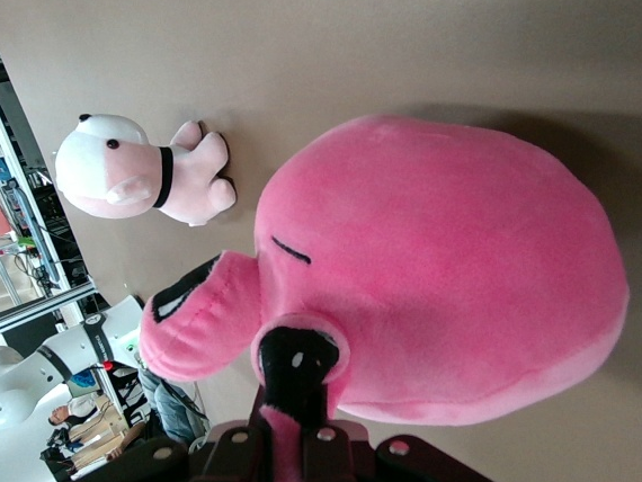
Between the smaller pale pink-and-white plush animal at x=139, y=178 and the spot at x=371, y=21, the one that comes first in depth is the spot at x=371, y=21.
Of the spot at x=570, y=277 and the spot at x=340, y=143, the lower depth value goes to the spot at x=570, y=277.
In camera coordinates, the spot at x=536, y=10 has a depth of 224 mm.
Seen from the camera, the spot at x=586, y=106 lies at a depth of 223 mm.
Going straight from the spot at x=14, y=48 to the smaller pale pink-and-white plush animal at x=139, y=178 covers 1111 mm.
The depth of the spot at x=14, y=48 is 1205 mm.
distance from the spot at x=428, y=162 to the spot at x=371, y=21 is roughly 185 mm
